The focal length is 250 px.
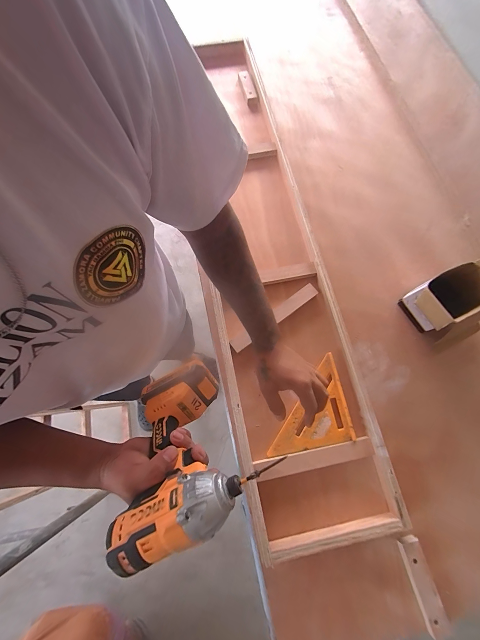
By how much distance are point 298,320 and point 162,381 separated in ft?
1.14

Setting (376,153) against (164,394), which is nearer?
(164,394)

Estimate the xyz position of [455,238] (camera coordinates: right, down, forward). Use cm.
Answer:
(57.2, -21.5, 67.0)

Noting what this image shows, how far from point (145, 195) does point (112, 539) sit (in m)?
0.34

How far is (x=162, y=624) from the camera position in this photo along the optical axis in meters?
1.09

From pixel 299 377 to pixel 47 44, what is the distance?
0.41 m

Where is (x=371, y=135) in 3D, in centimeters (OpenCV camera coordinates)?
(40.4, -56.7, 77.7)

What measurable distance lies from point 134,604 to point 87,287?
1.64m

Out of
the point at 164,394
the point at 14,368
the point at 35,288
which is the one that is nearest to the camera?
the point at 35,288

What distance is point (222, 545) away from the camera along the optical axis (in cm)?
119.4

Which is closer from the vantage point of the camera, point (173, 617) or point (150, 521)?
point (150, 521)

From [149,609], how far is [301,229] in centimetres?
169.8

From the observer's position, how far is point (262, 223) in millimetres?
666

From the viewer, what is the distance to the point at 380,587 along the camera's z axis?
45.7 centimetres

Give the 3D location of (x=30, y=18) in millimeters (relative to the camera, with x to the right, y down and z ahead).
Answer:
(-99, -143, 119)

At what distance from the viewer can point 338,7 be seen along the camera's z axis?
39.30 inches

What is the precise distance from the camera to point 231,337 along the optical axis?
578 millimetres

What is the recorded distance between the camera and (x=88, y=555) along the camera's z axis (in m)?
1.22

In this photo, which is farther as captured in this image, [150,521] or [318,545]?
[318,545]

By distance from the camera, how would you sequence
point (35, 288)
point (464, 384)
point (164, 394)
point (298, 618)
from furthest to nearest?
point (464, 384) → point (298, 618) → point (164, 394) → point (35, 288)

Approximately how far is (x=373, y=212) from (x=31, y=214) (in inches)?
29.66

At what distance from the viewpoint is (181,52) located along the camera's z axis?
0.643ft

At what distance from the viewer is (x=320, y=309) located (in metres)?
0.61
